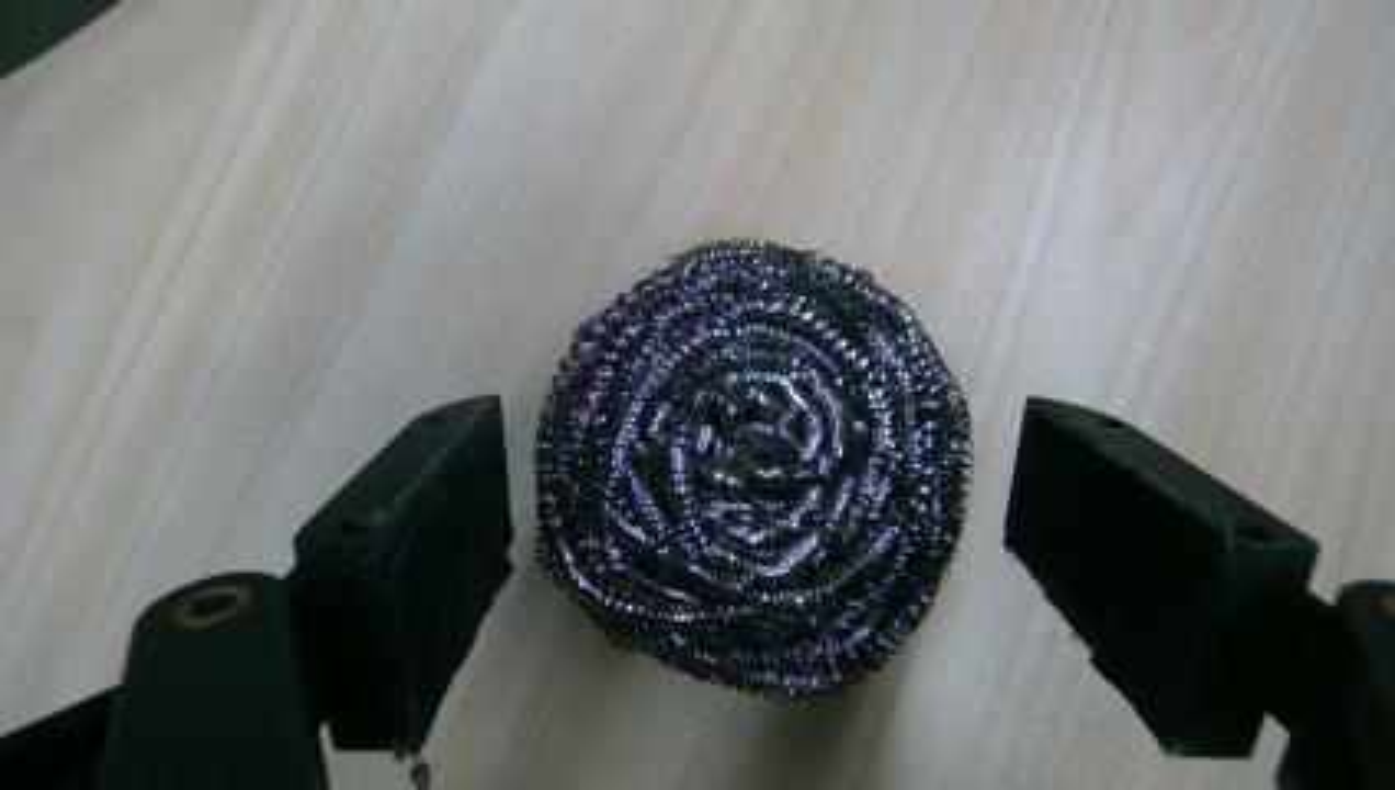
1. the round steel scrubber how wide
Tell me briefly.
5.3 cm
2. In this picture, how far from the camera is the round steel scrubber? Tell me briefly.
Approximately 8.5 cm.
